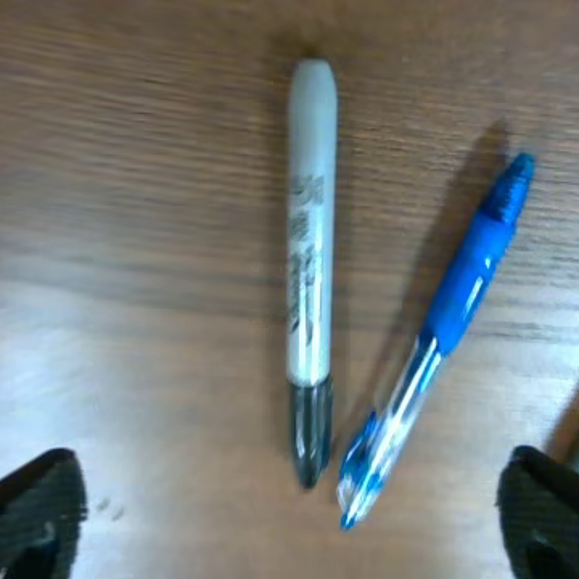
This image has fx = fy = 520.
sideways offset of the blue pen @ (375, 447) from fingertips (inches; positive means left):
-1.0
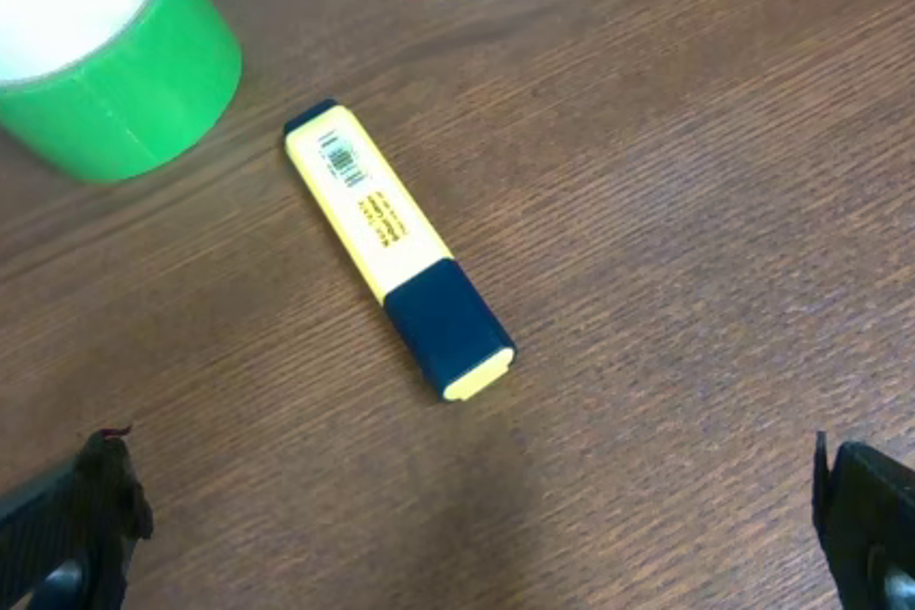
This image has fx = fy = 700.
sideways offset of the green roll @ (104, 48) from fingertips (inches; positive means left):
4.8
